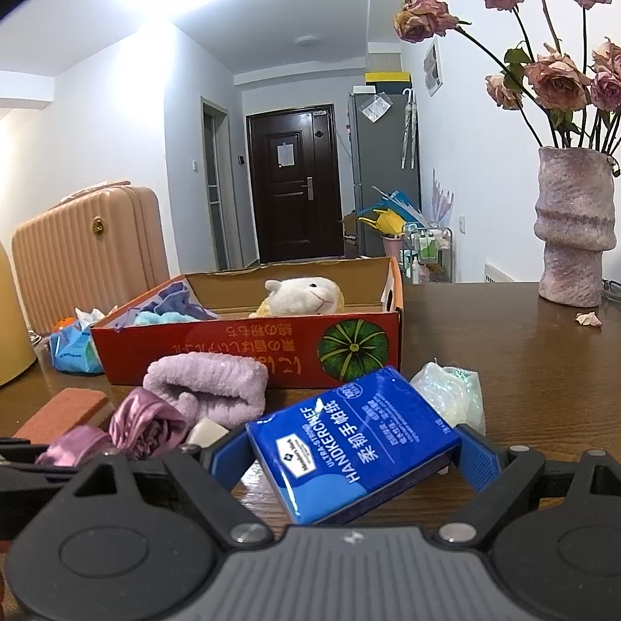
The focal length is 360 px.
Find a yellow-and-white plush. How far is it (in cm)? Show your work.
Position in the image: (294, 296)
Edge pixels: (265, 298), (342, 294)
Apparent size = sqrt((342 - 265)**2 + (298 - 294)**2) = 77 px
Real size ~ 7.1 cm
Depth = focal length * real size / apparent size = 360 * 7.1 / 77 = 33.2 cm
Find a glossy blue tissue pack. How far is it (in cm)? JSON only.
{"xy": [342, 451], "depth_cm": 11.9}
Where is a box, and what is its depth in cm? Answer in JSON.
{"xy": [294, 347], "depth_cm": 29.2}
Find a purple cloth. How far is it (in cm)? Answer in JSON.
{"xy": [145, 425], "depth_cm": 19.0}
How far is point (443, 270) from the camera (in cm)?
197.4
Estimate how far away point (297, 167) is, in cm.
414.9
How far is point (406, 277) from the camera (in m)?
2.177
